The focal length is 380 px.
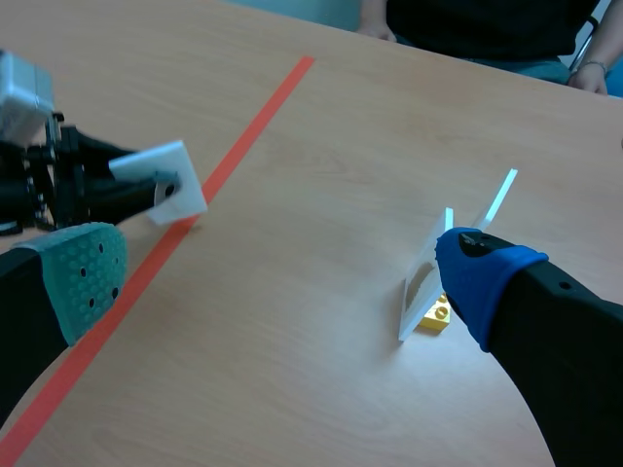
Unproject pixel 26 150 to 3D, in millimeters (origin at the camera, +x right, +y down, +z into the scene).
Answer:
(-197, -55, 255)

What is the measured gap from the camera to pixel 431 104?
1.731 ft

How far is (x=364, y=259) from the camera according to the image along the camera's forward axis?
38.5 centimetres

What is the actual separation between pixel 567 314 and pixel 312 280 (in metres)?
0.303

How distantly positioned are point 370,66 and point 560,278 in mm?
552

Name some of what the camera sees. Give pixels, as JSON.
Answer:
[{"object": "yellow brick", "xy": [435, 314]}]

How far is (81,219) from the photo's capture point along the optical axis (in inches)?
10.61

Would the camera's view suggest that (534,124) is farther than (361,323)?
Yes

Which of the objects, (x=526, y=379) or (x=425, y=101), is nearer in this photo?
(x=526, y=379)

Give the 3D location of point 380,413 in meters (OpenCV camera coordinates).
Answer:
(0.051, 0.147, 0.307)

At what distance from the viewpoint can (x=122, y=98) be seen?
0.504 m

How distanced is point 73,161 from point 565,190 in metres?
0.507

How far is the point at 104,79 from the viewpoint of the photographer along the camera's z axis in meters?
0.526

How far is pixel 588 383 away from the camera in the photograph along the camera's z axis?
68mm

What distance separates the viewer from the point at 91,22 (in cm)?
60.3

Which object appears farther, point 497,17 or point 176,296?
point 497,17

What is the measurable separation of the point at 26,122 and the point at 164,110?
27.3 centimetres

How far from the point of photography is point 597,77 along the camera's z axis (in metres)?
0.695
